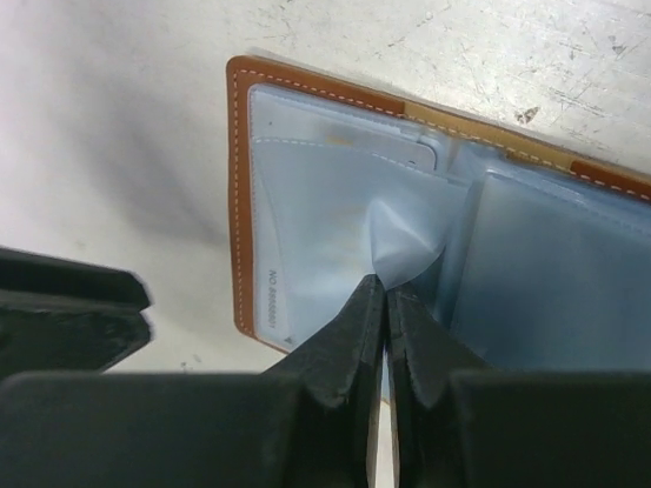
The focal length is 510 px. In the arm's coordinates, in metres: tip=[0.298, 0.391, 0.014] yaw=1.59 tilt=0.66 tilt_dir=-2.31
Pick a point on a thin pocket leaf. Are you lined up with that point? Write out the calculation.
Thin pocket leaf: at (402, 242)
Where the gripper would land if lowered straight down: (395, 277)
Offset right in the image ~ 0.007 m
Offset up in the image ~ 0.017 m
Image right, in the arm's axes = (cos(yaw), sin(yaw)) = (cos(1.59), sin(1.59)) = (-0.019, 1.000)
Image up, in the arm's axes = (-sin(yaw), cos(yaw)) = (-1.000, -0.019)
Move = offset right * image right + offset up * image up = 0.007 * (-0.019, 1.000) + 0.017 * (-1.000, -0.019) = (-0.017, 0.007) m
Target = tip + move = (0.298, 0.391) + (-0.017, 0.007) = (0.281, 0.398) m
Length of the move = sqrt((-0.017)**2 + 0.007**2) = 0.018 m
Lined up (within 0.02 m)? 0.018 < 0.02, so yes
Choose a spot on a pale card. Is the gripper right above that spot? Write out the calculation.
Pale card: at (307, 236)
Where the gripper would land if lowered straight down: (395, 277)
Offset right in the image ~ -0.028 m
Offset up in the image ~ 0.010 m
Image right, in the arm's axes = (cos(yaw), sin(yaw)) = (cos(1.59), sin(1.59)) = (-0.019, 1.000)
Image up, in the arm's axes = (-sin(yaw), cos(yaw)) = (-1.000, -0.019)
Move = offset right * image right + offset up * image up = -0.028 * (-0.019, 1.000) + 0.010 * (-1.000, -0.019) = (-0.009, -0.028) m
Target = tip + move = (0.298, 0.391) + (-0.009, -0.028) = (0.289, 0.363) m
Length of the move = sqrt((-0.009)**2 + (-0.028)**2) = 0.029 m
Lined up (within 0.02 m)? 0.029 >= 0.02, so no
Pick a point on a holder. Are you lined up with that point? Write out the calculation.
Holder: at (243, 189)
Where the gripper would land if lowered straight down: (395, 277)
Offset right in the image ~ -0.055 m
Offset up in the image ~ 0.019 m
Image right, in the arm's axes = (cos(yaw), sin(yaw)) = (cos(1.59), sin(1.59)) = (-0.019, 1.000)
Image up, in the arm's axes = (-sin(yaw), cos(yaw)) = (-1.000, -0.019)
Move = offset right * image right + offset up * image up = -0.055 * (-0.019, 1.000) + 0.019 * (-1.000, -0.019) = (-0.018, -0.055) m
Target = tip + move = (0.298, 0.391) + (-0.018, -0.055) = (0.280, 0.336) m
Length of the move = sqrt((-0.018)**2 + (-0.055)**2) = 0.058 m
Lined up (within 0.02 m)? 0.058 >= 0.02, so no
